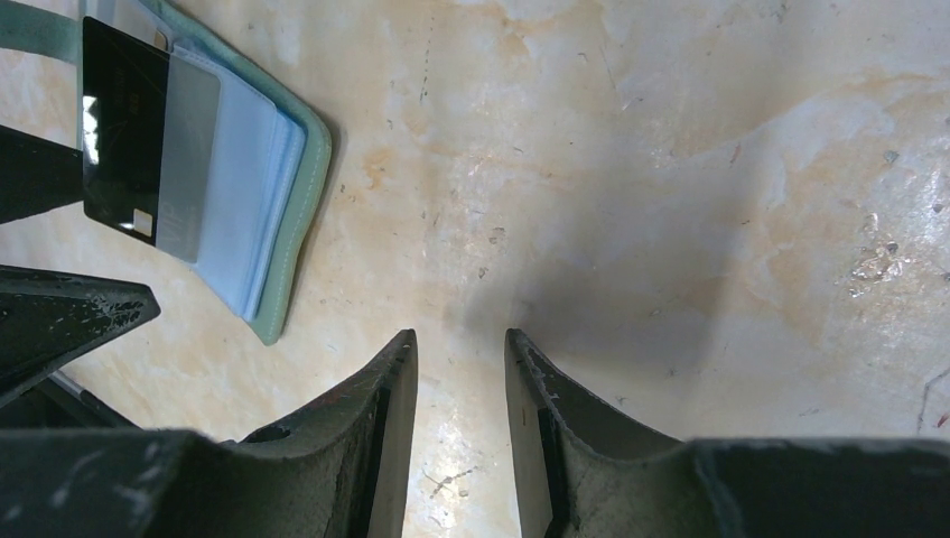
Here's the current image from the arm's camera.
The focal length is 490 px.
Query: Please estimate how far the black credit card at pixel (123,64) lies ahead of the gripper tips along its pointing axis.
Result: 3.6 in
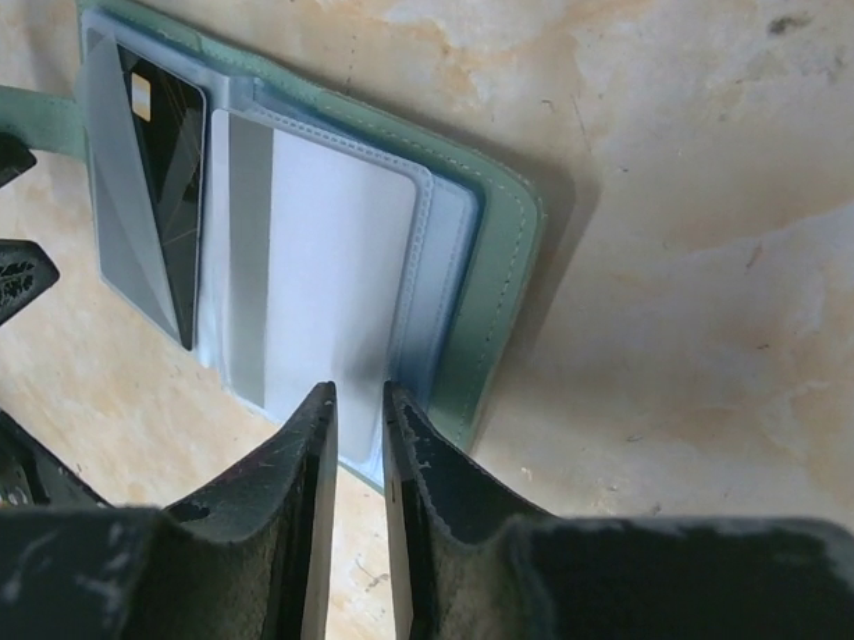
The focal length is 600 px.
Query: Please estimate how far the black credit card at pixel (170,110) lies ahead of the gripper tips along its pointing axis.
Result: 2.4 in
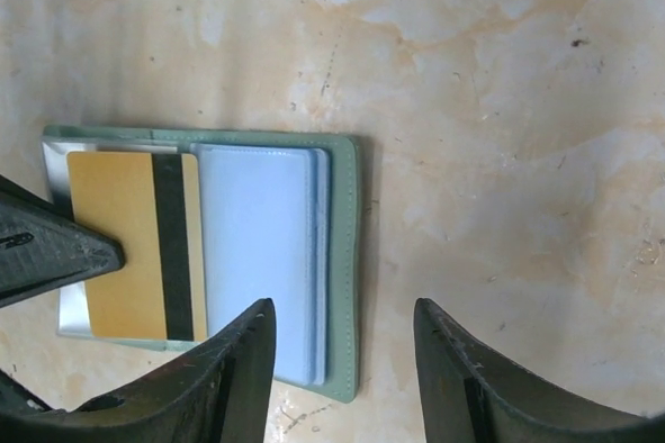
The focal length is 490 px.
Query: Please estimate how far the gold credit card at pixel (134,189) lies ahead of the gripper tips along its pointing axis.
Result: 2.7 in
